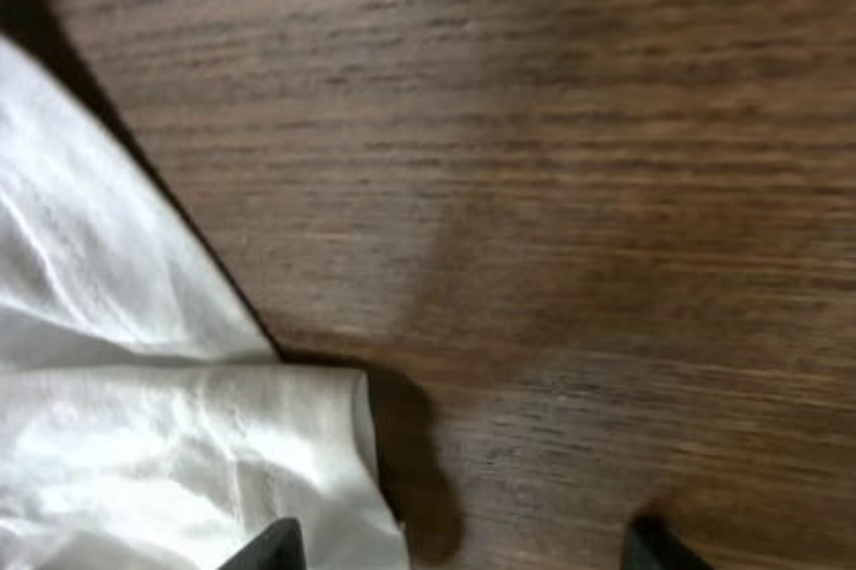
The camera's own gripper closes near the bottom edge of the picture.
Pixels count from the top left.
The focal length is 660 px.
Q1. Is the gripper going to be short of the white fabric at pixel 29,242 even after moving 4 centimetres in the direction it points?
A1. No

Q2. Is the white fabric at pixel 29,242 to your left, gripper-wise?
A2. Yes

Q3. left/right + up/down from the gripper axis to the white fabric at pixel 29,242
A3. 6.6 centimetres to the left; 4.0 centimetres up

